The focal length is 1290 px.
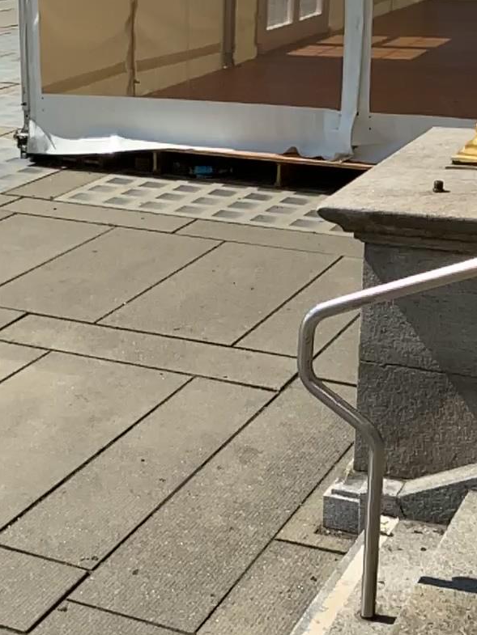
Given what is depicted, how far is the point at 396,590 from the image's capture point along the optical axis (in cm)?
376

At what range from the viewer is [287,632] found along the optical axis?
375 centimetres

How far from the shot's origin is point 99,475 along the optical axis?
4.69 meters

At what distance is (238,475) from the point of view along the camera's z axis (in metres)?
4.75

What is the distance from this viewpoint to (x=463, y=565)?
3739 mm

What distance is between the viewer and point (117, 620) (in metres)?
3.83
